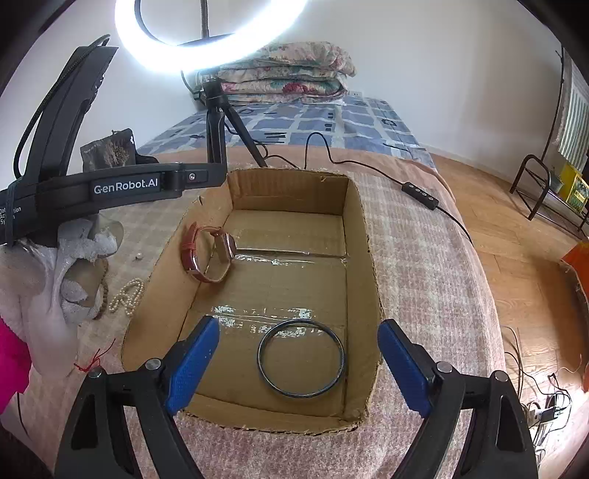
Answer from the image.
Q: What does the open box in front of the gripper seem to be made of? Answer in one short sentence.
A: It seems to be made of brown cardboard.
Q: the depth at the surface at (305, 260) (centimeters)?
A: 24.7 centimeters
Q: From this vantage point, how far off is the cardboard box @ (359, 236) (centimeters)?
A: 20.9 centimeters
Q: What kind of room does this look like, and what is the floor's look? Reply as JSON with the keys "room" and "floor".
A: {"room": "bedroom", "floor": "light brown wood"}
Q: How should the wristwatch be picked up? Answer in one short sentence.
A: Grip it gently by the strap and avoid pressing on its face.
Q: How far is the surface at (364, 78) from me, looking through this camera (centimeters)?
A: 106.1 centimeters
